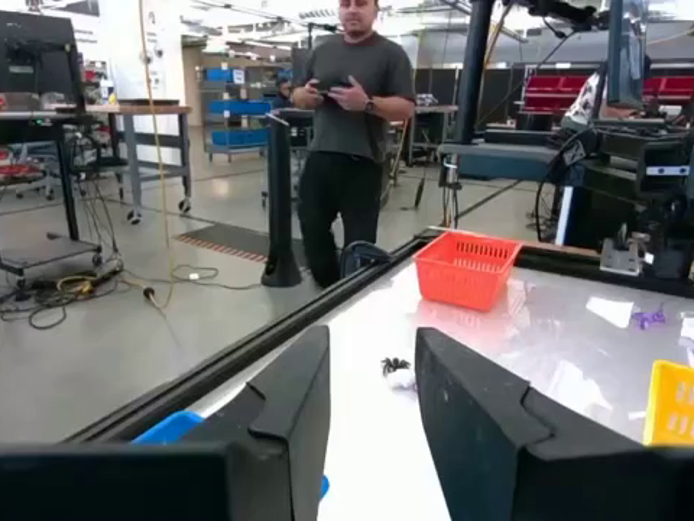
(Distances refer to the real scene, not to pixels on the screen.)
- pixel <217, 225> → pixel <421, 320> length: 3906 millimeters
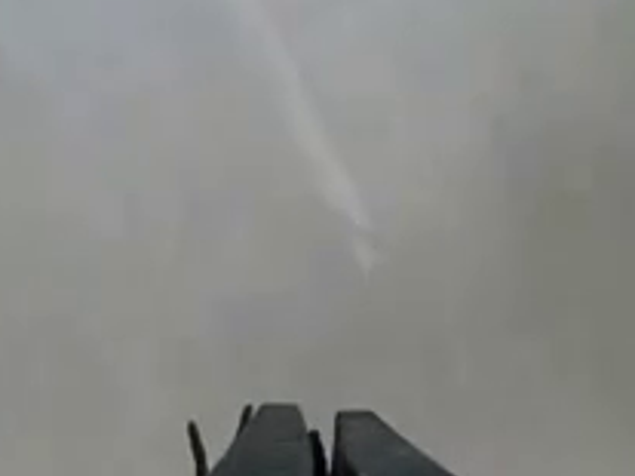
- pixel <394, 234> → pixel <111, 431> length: 54 millimeters
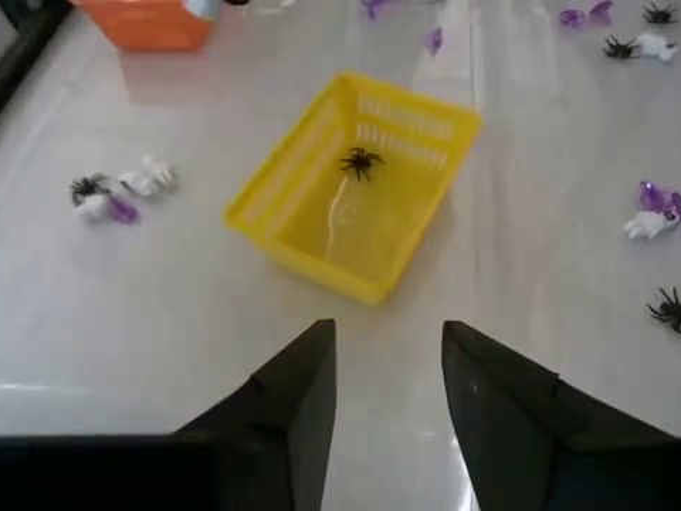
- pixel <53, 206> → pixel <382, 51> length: 316 millimeters
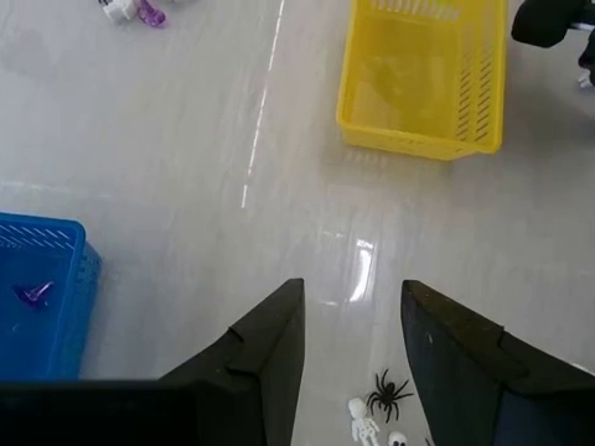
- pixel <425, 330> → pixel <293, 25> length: 317 millimeters
